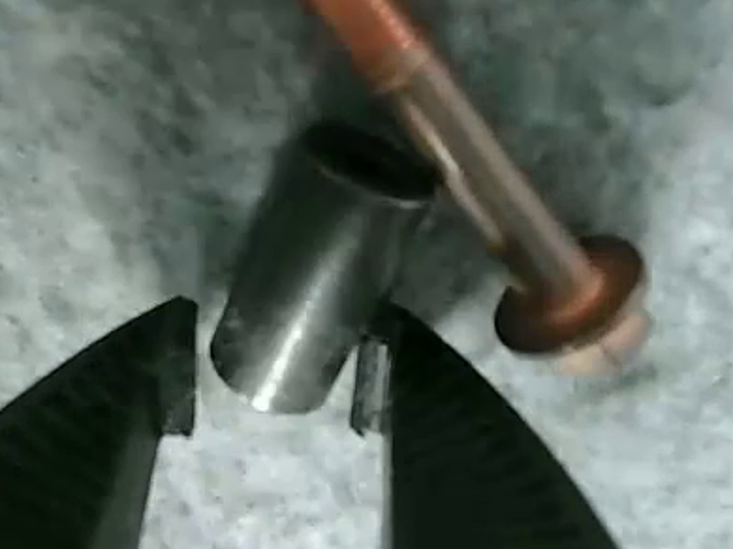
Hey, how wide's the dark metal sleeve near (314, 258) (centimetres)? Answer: 2.0 centimetres
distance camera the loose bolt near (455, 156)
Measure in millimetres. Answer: 102 millimetres
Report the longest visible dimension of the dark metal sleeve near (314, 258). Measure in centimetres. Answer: 3.8 centimetres
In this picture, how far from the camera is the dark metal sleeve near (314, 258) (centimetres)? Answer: 10.5 centimetres
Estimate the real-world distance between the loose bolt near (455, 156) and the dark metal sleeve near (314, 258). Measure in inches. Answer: 0.8 inches
